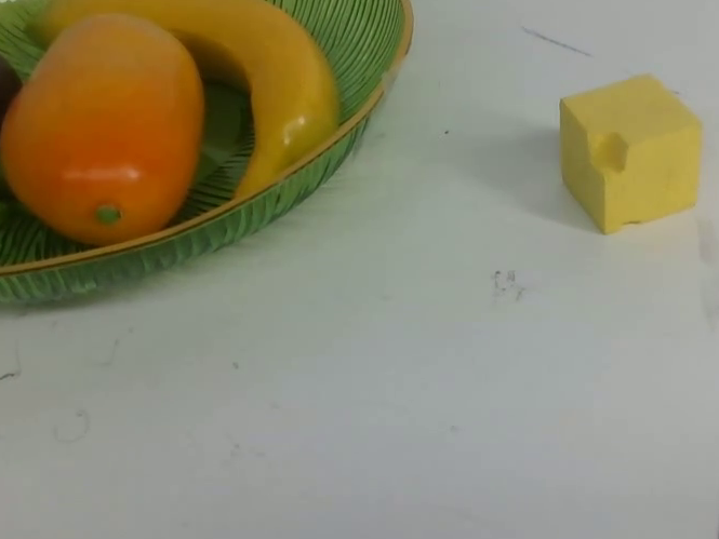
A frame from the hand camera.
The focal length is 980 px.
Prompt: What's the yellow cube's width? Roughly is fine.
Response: 5 centimeters.

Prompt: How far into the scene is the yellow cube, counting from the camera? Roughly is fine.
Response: 31 centimeters.

